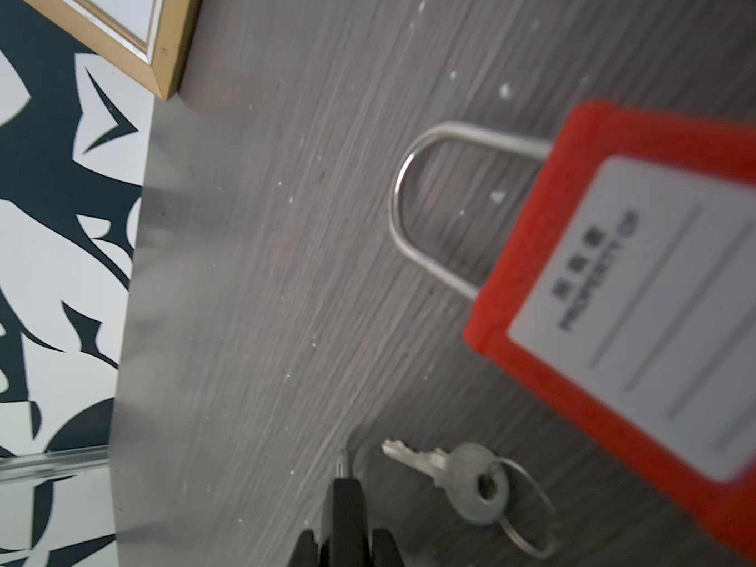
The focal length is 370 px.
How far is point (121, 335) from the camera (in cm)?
61.2
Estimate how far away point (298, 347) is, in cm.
15.5
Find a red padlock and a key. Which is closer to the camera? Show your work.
Red padlock: pixel (689, 298), depth ≈ 4.4 cm
Key: pixel (467, 472), depth ≈ 8.8 cm
Comparison: 4.4 < 8.8
Closer: red padlock
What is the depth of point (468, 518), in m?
0.088
